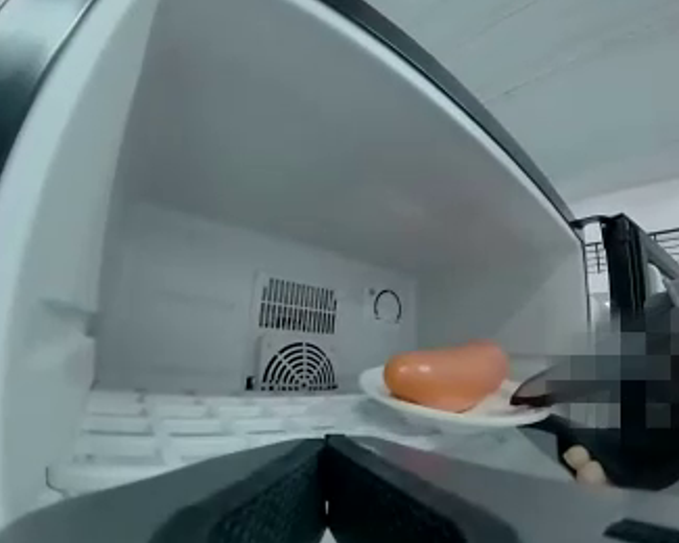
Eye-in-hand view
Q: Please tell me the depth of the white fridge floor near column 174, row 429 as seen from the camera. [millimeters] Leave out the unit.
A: 121
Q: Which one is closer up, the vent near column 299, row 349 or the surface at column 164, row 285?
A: surface at column 164, row 285
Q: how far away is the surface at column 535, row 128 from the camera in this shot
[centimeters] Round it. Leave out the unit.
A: 227
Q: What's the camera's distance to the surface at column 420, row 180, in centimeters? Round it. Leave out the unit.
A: 19
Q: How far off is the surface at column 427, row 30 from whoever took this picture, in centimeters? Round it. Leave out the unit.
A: 158
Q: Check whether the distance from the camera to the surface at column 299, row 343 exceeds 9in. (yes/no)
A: yes
